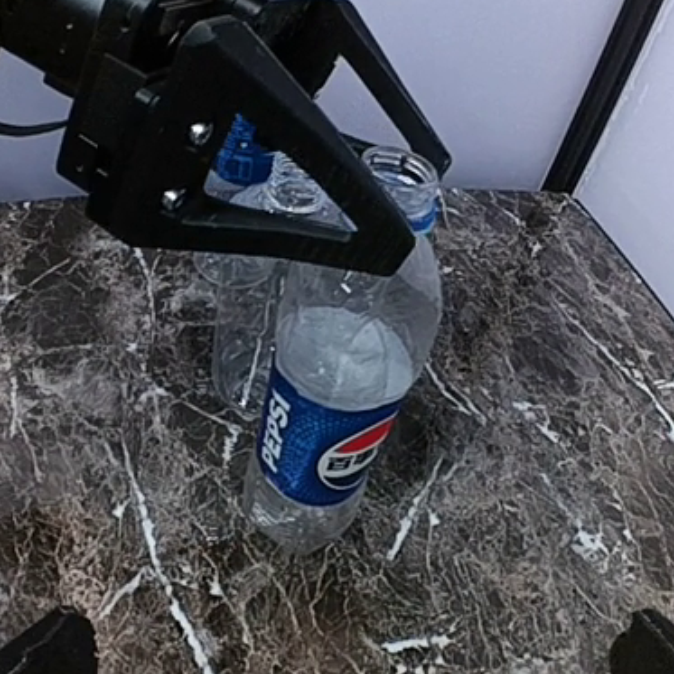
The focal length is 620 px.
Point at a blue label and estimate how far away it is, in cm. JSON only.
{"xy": [318, 450], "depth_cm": 25.6}
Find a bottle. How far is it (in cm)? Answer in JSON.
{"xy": [355, 333], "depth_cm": 23.0}
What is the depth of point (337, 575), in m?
0.33
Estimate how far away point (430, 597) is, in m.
0.33
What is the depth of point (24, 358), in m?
0.38
